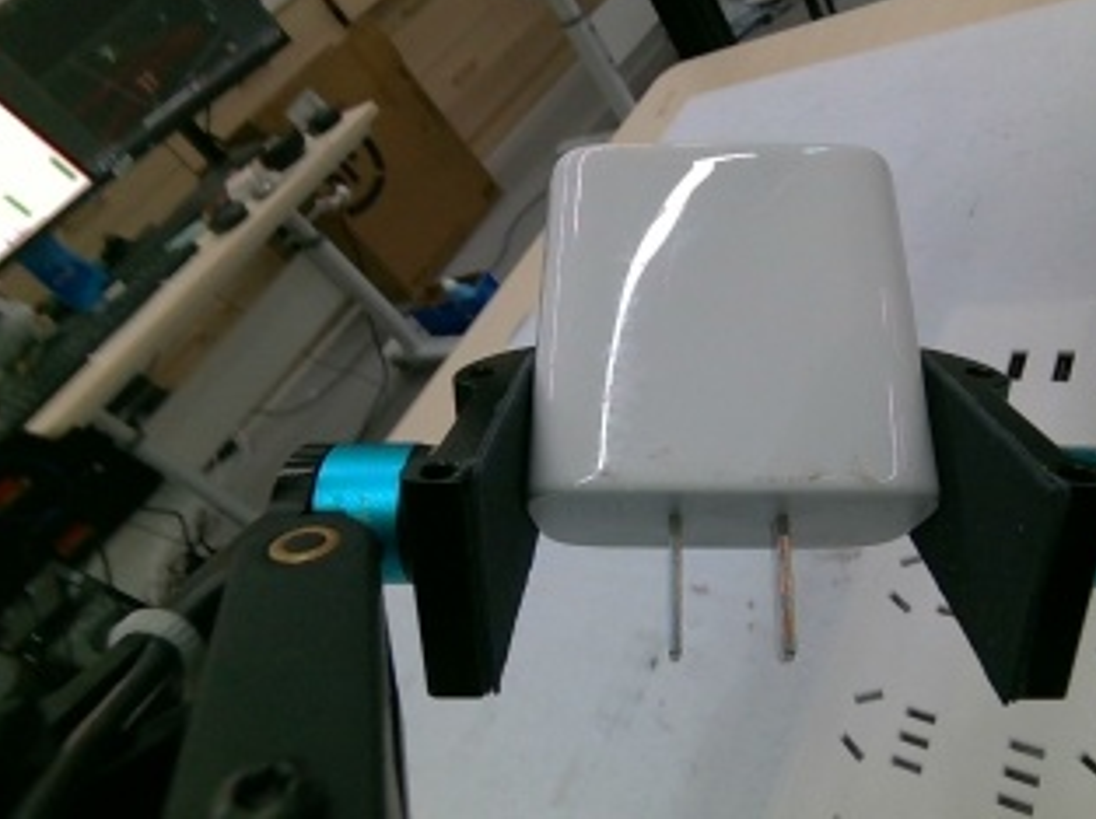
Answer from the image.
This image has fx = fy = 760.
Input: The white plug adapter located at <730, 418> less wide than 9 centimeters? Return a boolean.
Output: true
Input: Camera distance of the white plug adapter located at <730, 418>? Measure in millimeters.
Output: 89
